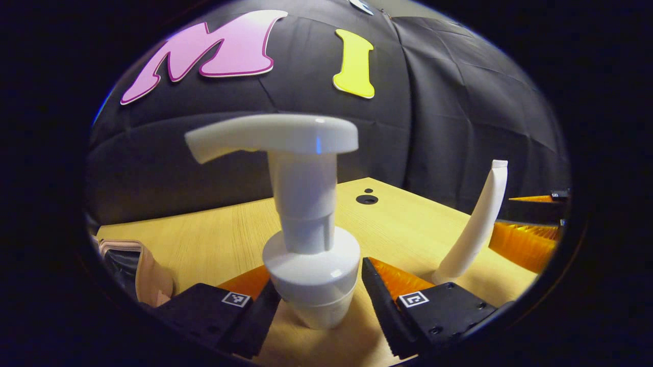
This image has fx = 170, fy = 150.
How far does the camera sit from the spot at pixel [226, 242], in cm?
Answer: 22.9 cm.
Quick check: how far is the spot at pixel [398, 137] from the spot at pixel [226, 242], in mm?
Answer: 632 mm.
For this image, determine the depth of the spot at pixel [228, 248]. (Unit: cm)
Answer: 21.7 cm.
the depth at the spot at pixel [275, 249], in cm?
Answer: 8.4 cm.
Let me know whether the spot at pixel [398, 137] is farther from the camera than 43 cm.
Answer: Yes.
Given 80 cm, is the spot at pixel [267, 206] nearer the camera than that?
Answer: Yes.
